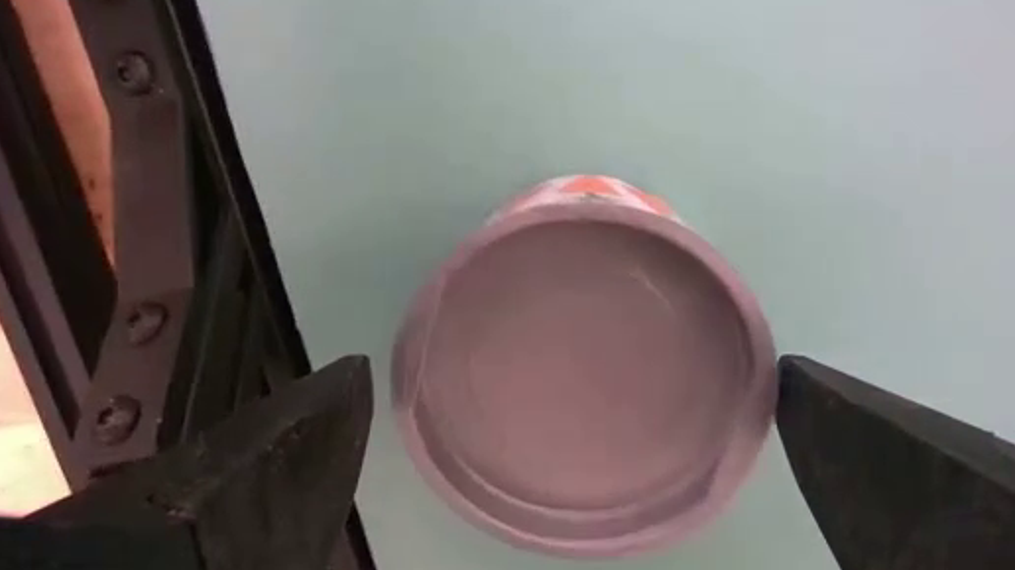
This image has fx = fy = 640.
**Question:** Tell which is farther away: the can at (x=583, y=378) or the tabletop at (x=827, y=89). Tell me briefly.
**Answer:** Looks like the tabletop.

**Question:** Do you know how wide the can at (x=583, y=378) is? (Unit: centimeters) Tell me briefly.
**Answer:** About 6.1 centimeters.

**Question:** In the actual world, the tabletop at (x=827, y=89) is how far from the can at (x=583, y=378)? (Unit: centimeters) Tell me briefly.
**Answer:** 9.0 centimeters or so.

